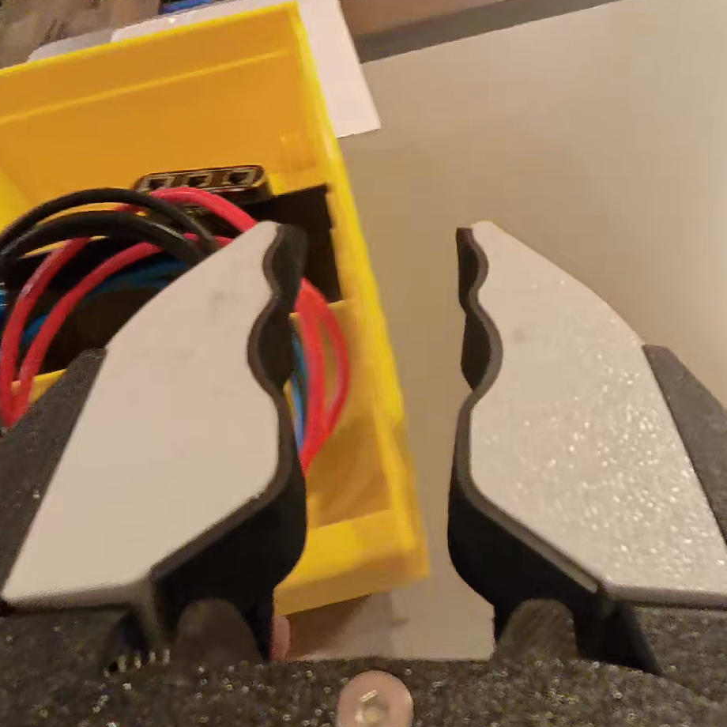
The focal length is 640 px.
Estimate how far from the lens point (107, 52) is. 0.340 m
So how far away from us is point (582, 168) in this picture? 0.363 m
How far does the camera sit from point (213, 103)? 0.369 m
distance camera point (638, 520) 0.071 m
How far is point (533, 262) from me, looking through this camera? 0.110 m
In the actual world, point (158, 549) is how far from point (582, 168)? 0.358 m
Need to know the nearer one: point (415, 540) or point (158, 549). Point (158, 549)
